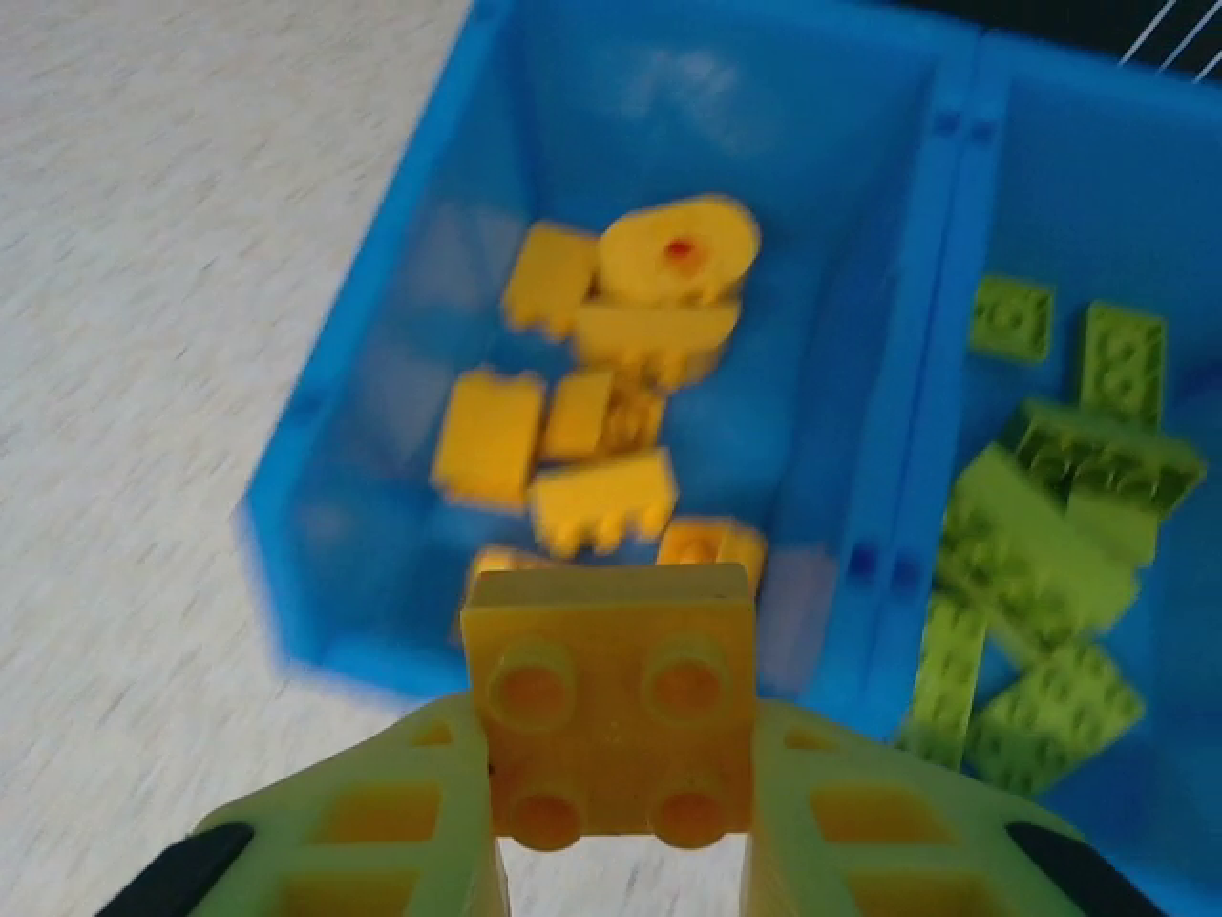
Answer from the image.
- distance from camera to the blue tray located at [902, 574]: 176 millimetres
- distance camera to the orange four-stud brick located at [611, 703]: 84 millimetres
- the orange four-stud brick located at [611, 703] measured width: 31 millimetres
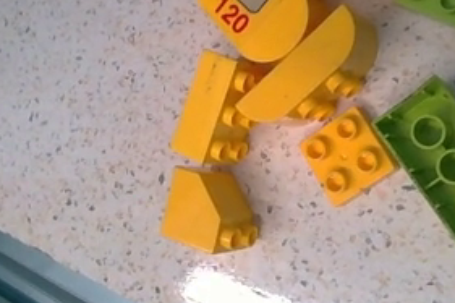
- distance from camera to the small orange square located at [350, 153]: 266 millimetres
- distance camera to the orange wedge located at [204, 216]: 270 millimetres
- the small orange square located at [350, 153] measured width: 32 millimetres
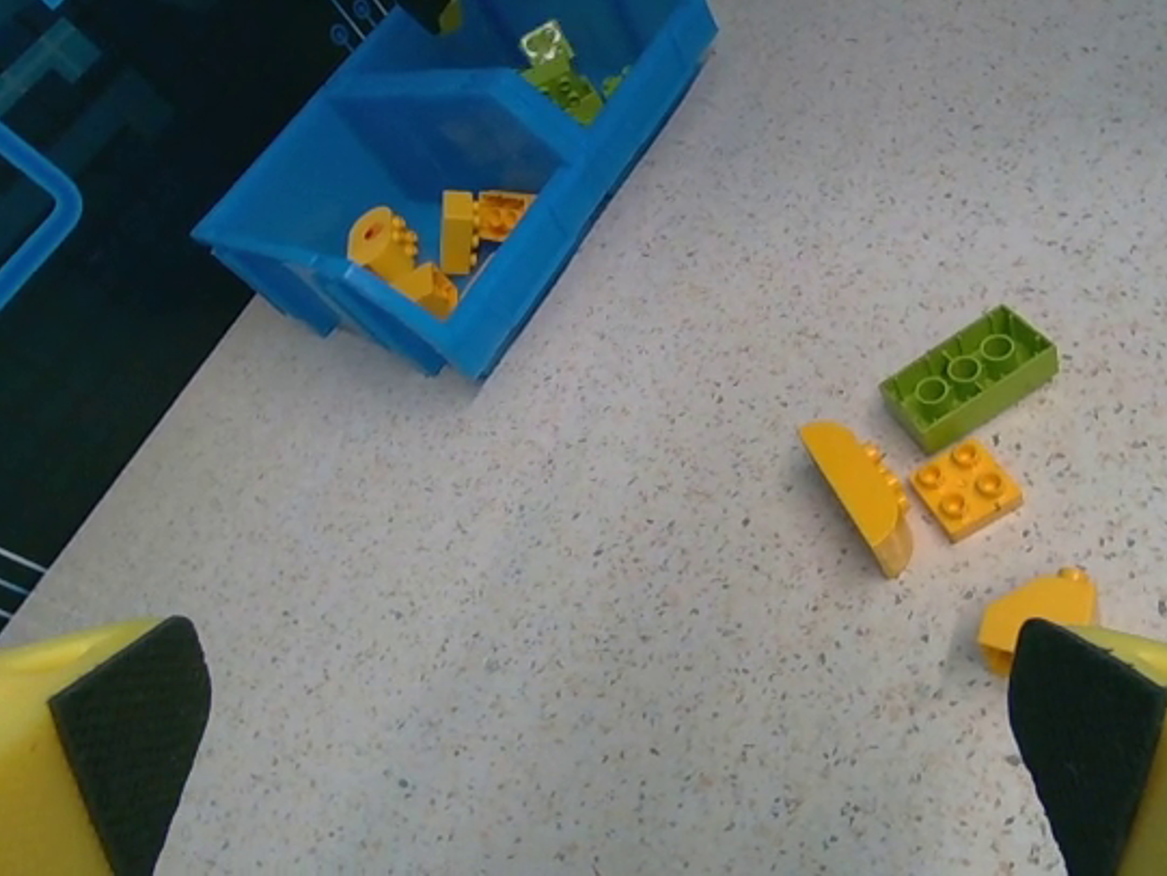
- distance from camera to the loose green lego located at [967, 374]: 355 millimetres
- distance camera to the orange square located at [963, 490]: 331 millimetres
- the orange square located at [963, 490] measured width: 32 millimetres
